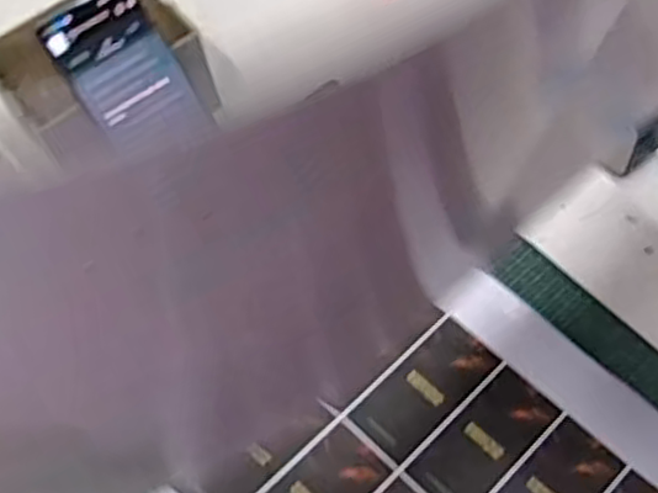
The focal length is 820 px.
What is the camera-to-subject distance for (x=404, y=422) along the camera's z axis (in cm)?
50.0

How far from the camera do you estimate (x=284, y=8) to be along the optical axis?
2.526 ft

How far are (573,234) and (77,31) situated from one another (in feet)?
1.273

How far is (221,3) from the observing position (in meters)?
0.796

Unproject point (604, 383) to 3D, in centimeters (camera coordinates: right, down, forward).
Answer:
(17.6, 8.8, 49.7)

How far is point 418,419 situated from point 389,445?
0.024 metres

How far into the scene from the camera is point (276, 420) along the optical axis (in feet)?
1.678

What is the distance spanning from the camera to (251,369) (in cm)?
52.6

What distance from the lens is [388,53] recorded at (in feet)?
2.284

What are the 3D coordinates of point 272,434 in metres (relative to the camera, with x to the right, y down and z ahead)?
(-0.034, 0.118, 0.507)

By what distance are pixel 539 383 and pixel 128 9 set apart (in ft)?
1.280

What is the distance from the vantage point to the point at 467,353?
521 mm

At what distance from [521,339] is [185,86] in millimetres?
314

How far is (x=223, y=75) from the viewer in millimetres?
742

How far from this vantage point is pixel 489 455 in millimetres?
484

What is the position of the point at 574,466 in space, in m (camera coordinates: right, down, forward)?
(0.150, 0.134, 0.474)
